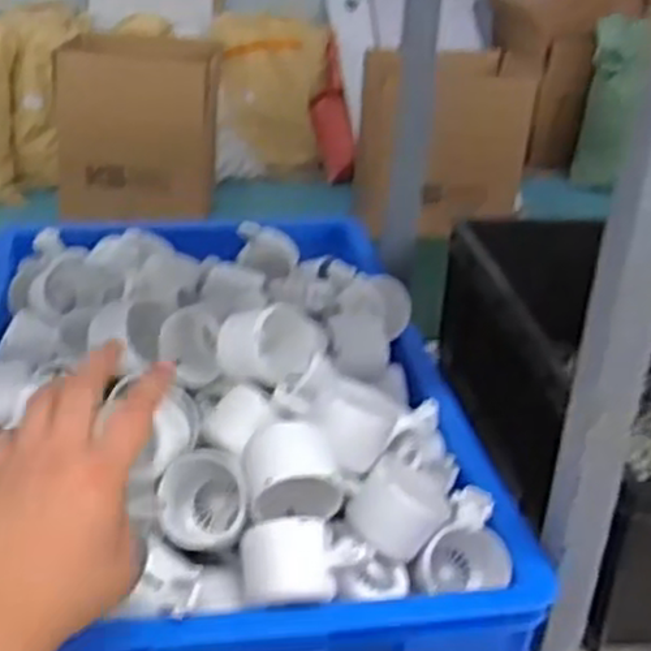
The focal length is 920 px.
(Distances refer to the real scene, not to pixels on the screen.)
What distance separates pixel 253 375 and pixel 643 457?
18.42 inches

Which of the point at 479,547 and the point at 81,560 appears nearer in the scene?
the point at 81,560

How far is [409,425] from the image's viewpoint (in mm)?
688

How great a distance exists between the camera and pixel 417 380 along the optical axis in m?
0.826

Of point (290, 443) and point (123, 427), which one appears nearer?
point (123, 427)

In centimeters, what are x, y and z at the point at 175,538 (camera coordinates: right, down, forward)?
(-10.1, 14.1, 62.5)

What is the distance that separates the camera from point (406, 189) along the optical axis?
3.125 feet

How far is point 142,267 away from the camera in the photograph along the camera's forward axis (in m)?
0.882

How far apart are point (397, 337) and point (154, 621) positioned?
15.18 inches

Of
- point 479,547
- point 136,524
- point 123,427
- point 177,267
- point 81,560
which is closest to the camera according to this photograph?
point 81,560

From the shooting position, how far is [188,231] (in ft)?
3.361

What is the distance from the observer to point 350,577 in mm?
610

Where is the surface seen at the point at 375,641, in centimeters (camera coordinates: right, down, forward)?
(3.1, 19.8, 60.4)

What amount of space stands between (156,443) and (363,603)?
0.166 m

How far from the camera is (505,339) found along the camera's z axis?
0.904 meters

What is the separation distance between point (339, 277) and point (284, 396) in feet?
0.899

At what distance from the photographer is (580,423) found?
587mm

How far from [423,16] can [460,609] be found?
0.546m

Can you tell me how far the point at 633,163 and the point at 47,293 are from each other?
554 millimetres

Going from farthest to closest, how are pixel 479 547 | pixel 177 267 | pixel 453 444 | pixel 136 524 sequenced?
pixel 177 267 → pixel 453 444 → pixel 479 547 → pixel 136 524

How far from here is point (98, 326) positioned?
712 mm

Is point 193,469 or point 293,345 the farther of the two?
point 293,345

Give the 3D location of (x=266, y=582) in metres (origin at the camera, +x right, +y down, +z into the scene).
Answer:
(-0.038, 0.160, 0.592)
